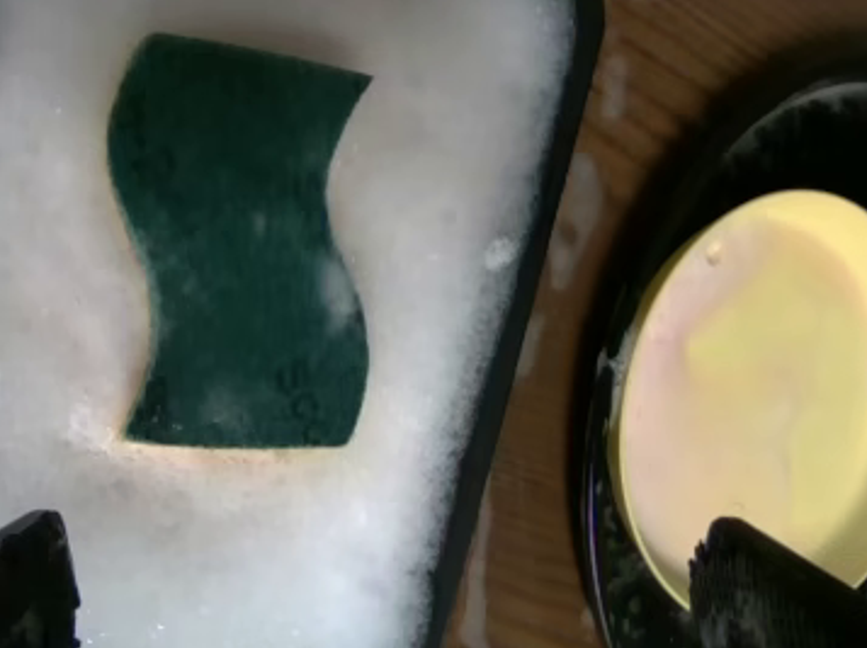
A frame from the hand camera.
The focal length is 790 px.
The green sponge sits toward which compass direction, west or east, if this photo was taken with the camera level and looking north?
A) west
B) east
A
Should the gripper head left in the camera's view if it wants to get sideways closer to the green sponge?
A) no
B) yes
B
